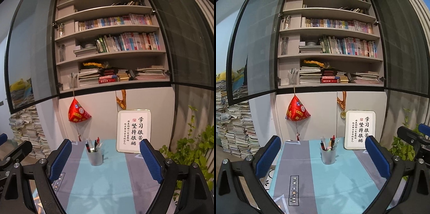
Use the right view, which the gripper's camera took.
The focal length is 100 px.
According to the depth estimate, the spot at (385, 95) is 88 cm from the camera.
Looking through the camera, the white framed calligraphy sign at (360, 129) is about 57 cm away.
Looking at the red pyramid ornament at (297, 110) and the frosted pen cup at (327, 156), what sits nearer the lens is the frosted pen cup.
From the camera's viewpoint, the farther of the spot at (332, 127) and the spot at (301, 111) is the spot at (332, 127).
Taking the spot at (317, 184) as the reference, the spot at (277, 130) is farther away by 49 cm.
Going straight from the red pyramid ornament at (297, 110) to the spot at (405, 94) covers 94 cm.
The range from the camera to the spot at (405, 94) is 69 cm.
